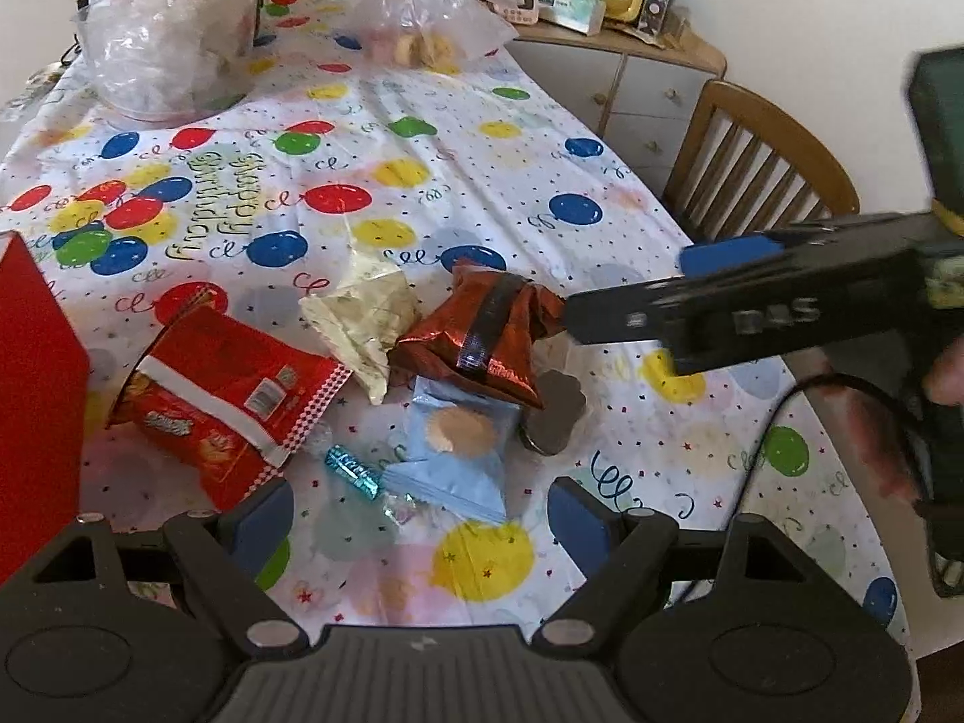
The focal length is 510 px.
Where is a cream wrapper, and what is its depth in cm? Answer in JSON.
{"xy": [360, 320], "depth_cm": 23.1}
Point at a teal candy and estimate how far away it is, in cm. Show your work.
Pixel: (352, 470)
Opposite edges: (328, 450), (381, 495)
Size in pixels = √((381 − 328)² + (495 − 450)²) = 70 px
Actual size ≈ 3.2 cm
Depth = focal length × actual size ÷ size in pixels = 510 × 3.2 ÷ 70 = 23.3 cm
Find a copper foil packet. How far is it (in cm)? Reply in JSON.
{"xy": [481, 335], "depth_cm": 23.1}
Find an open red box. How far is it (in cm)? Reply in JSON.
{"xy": [17, 388], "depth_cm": 16.2}
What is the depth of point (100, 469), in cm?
21.4
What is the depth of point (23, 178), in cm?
35.8
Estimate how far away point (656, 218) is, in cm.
38.6
